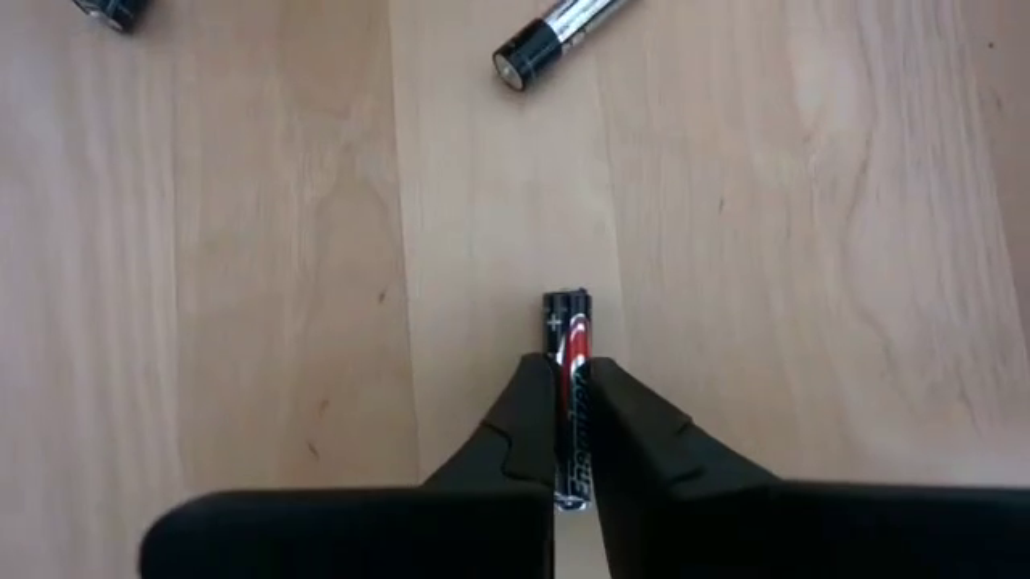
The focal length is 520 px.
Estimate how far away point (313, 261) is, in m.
0.10
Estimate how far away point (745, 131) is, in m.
0.10
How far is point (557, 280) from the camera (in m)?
0.10
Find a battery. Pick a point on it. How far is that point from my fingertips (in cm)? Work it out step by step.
Where the fingertips would meet: at (568, 381), depth ≈ 10.9 cm
Battery: at (567, 304), depth ≈ 9.6 cm
Ahead = object depth − fingertip depth = 9.6 − 10.9 = -1.3 cm
Right of the fingertips ≈ -0.2 cm
Down from the fingertips ≈ -1.6 cm
Straight-line distance = √(ahead² + right² + down²) = √((-1.3)² + (-0.2)² + (-1.6)²) = 2.1 cm
